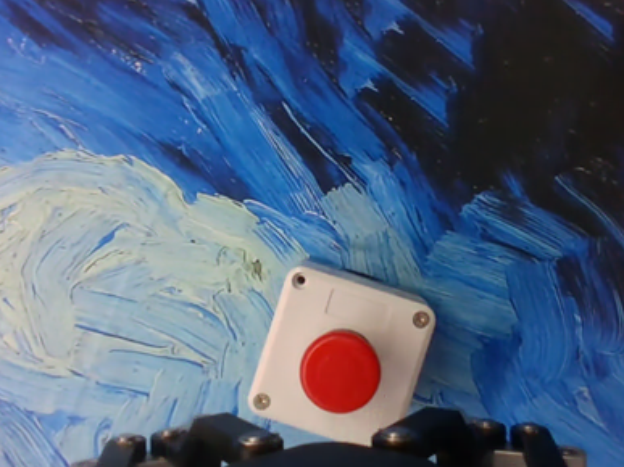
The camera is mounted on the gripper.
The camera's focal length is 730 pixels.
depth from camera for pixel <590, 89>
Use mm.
382
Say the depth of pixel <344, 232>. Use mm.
392
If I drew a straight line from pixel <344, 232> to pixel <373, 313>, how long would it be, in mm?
75
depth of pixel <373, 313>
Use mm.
327
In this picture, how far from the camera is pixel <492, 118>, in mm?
385
